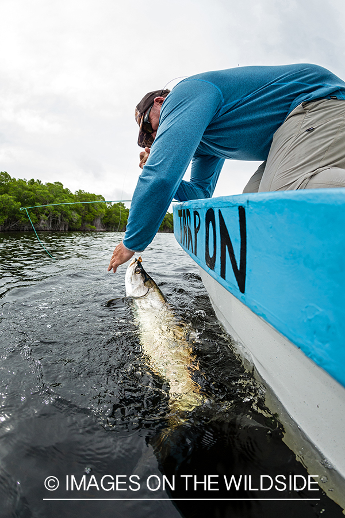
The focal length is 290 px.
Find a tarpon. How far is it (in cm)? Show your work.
Location: (163, 339)
Edges: (132, 261), (192, 409)
Apparent size = √((192 − 132)² + (409 − 261)²) = 160 px
Physical size ≈ 64.5 cm
Depth = focal length × physical size ÷ apparent size = 290 × 64.5 ÷ 160 = 116.9 cm
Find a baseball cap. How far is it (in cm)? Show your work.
Location: (141, 111)
Edges: (140, 147), (152, 91)
Apparent size = √((152 − 140)² + (147 − 91)²) = 57 px
Physical size ≈ 23.1 cm
Depth = focal length × physical size ÷ apparent size = 290 × 23.1 ÷ 57 = 117.5 cm
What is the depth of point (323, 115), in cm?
78.8
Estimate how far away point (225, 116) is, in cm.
92.4
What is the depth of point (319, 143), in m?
0.769
